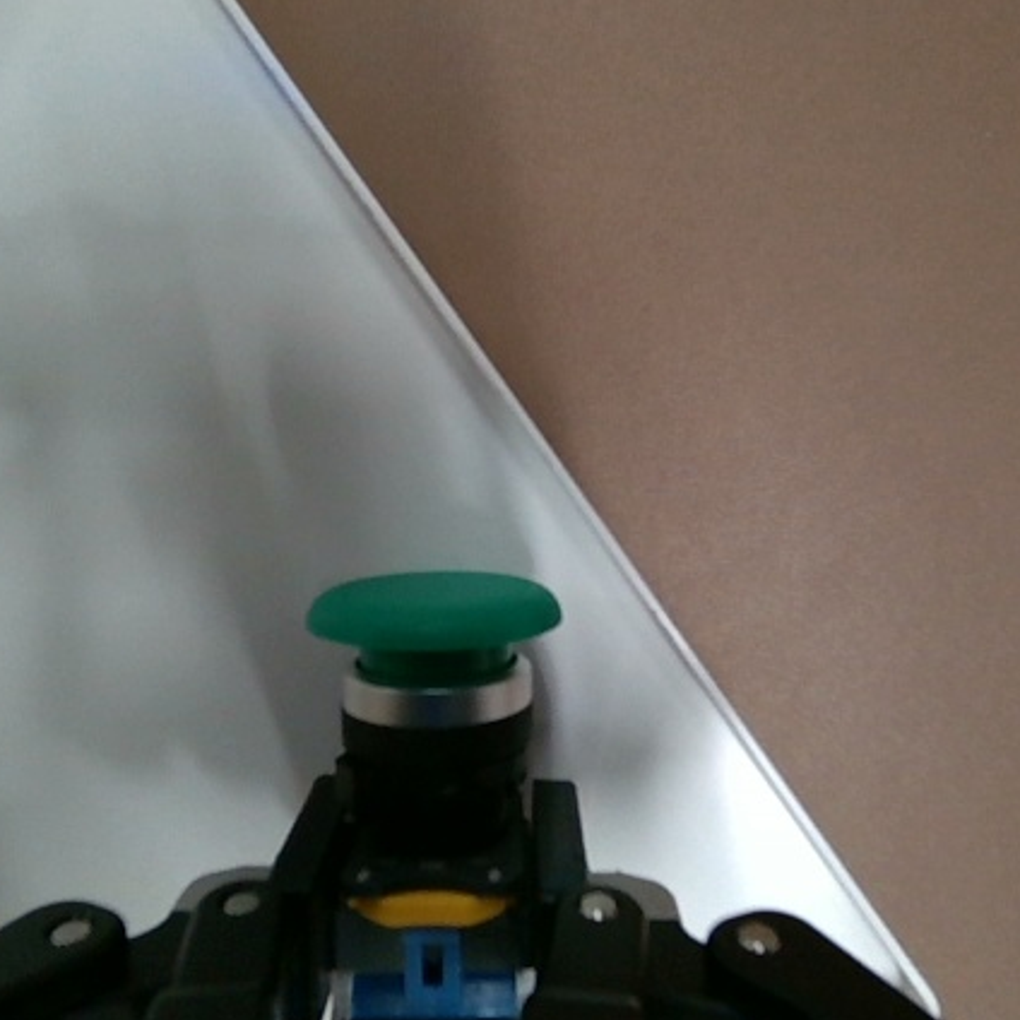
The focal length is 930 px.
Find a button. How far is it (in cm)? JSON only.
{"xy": [431, 617], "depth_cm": 13.2}
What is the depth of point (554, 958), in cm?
10.6
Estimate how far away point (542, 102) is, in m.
0.230
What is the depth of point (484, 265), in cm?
23.4
